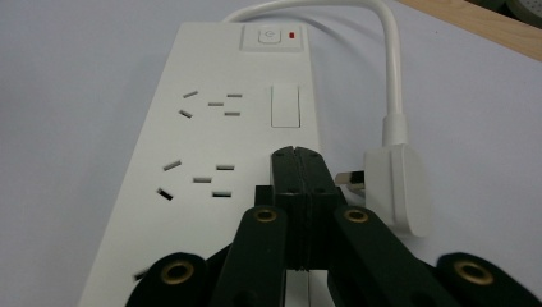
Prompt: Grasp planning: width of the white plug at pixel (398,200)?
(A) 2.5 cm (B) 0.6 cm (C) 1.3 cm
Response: A

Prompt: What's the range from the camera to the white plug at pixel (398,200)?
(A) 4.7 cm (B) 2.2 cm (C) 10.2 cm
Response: C

